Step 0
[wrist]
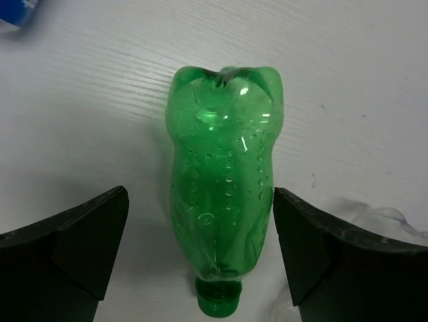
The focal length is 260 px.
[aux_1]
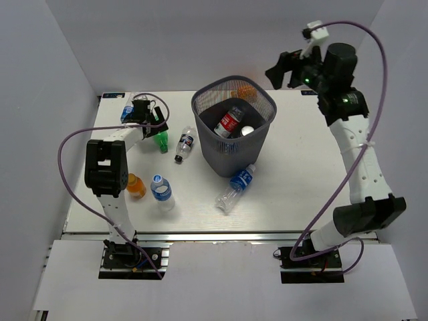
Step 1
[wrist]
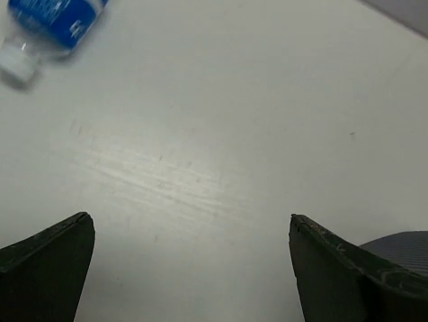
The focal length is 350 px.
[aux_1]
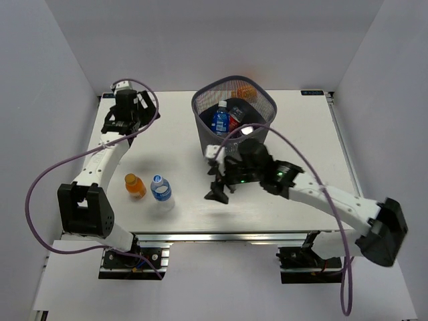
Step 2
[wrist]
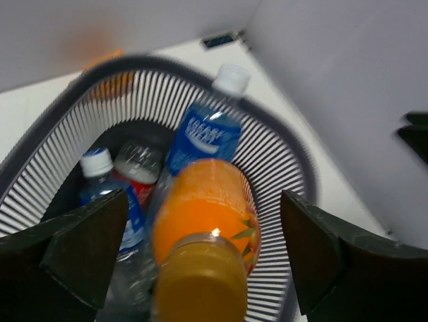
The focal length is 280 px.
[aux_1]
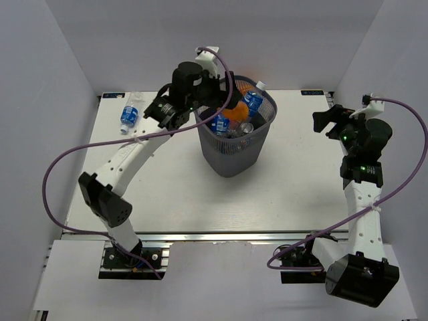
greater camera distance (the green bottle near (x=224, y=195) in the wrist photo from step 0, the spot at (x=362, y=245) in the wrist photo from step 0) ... the green bottle near (x=224, y=195) in the wrist photo from step 0
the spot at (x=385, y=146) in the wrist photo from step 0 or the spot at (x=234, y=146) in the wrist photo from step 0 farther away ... the spot at (x=385, y=146) in the wrist photo from step 0
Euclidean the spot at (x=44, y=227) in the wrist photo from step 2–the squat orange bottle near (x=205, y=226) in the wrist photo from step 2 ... 2.7 inches
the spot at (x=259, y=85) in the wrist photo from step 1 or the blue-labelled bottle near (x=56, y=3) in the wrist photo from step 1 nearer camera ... the blue-labelled bottle near (x=56, y=3) in the wrist photo from step 1
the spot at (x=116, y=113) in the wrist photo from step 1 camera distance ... 13.5 inches
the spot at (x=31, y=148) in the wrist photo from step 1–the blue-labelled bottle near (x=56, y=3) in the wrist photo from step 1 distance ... 4.9 inches
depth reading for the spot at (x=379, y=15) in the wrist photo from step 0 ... 7.5 inches
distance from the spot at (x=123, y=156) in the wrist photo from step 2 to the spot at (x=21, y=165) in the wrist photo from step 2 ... 6.3 inches
